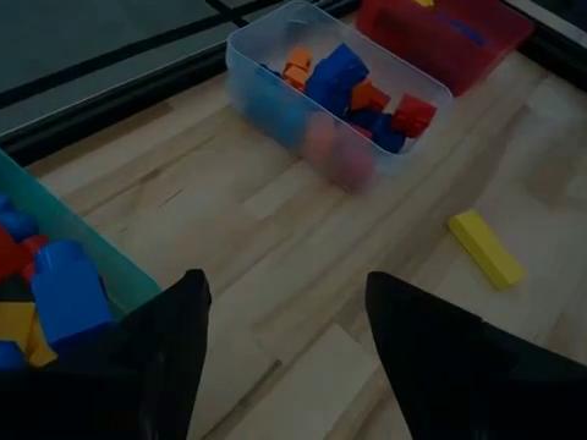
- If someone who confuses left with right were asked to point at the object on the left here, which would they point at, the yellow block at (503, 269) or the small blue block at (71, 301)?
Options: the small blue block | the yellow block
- the yellow block
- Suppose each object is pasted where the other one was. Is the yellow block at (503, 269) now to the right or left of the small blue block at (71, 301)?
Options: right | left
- left
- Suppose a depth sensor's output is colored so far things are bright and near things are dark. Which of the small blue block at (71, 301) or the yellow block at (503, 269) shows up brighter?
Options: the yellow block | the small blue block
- the yellow block
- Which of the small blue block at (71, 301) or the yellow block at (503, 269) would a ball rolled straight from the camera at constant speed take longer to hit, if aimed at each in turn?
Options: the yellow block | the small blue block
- the yellow block
